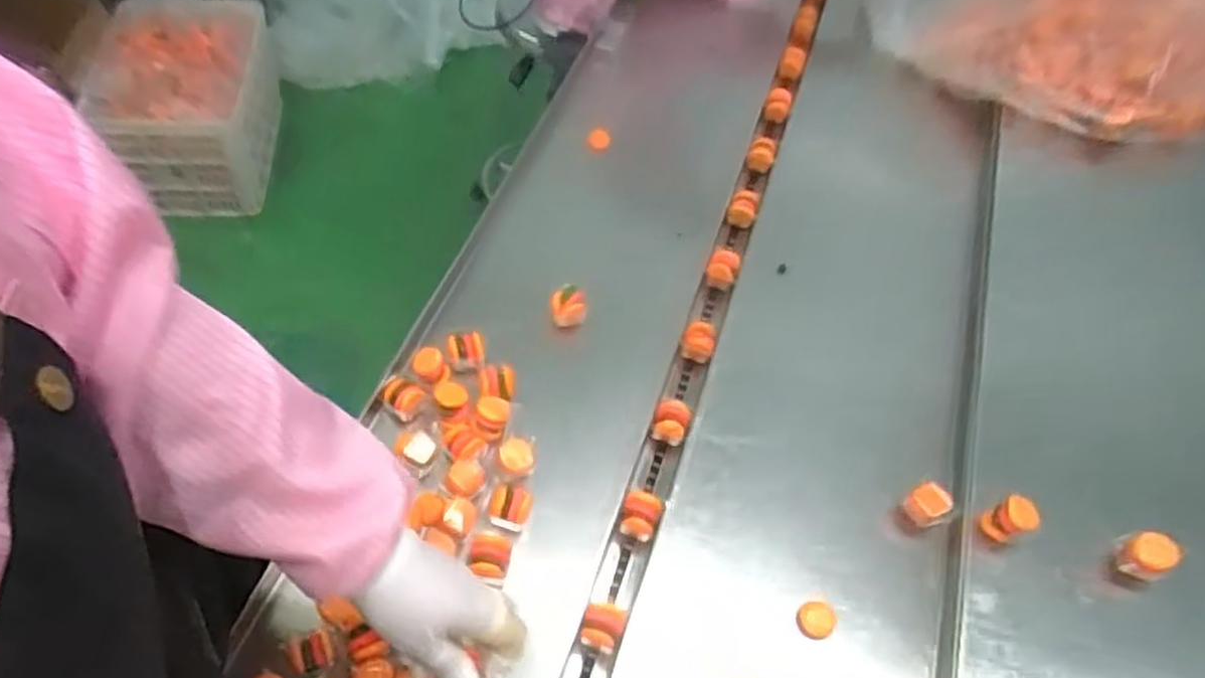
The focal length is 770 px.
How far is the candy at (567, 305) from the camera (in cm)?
72.4
